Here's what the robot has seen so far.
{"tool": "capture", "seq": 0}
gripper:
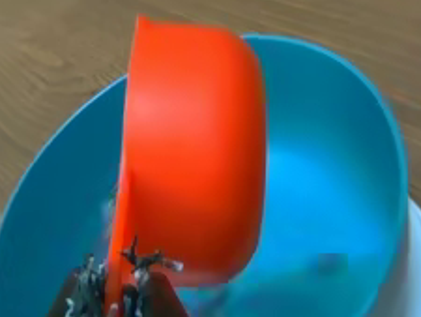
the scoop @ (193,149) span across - 3.0 centimeters
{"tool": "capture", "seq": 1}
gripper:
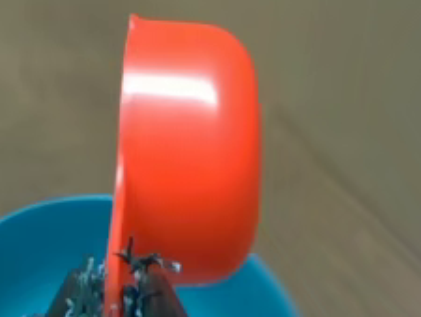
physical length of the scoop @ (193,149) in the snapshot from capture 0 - 5.7 centimeters
